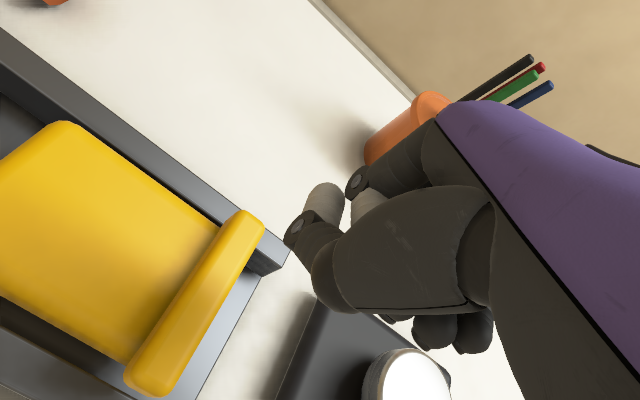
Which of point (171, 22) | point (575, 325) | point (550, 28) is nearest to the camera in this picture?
point (575, 325)

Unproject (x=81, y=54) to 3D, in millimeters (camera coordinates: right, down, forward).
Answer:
(-186, -114, 308)

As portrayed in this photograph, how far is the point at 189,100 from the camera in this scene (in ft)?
1.148

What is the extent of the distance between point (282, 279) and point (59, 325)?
0.577ft

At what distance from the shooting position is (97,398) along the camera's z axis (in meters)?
0.195

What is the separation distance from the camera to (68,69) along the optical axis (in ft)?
0.977

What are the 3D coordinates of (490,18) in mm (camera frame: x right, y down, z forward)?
(663, -706, 1532)

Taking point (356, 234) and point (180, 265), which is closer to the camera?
point (356, 234)

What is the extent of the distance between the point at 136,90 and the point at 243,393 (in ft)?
0.827

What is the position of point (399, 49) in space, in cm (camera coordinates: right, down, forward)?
(35.4, -66.9, 175.2)

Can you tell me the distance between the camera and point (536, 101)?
1699mm

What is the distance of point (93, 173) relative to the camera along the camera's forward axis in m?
0.211

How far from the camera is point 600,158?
7.5cm

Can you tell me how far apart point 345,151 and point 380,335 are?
204 mm

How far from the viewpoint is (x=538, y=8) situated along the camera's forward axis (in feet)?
4.762

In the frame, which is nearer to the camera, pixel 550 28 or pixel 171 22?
pixel 171 22

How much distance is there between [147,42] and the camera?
13.65 inches

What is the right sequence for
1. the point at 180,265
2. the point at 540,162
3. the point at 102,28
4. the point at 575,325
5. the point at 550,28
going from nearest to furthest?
the point at 575,325 → the point at 540,162 → the point at 180,265 → the point at 102,28 → the point at 550,28

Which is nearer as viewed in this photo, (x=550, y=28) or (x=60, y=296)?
(x=60, y=296)

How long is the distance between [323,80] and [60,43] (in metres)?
0.263

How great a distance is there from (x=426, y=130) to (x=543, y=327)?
3.31 inches

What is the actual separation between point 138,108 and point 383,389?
0.926ft

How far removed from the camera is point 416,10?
160.9 cm
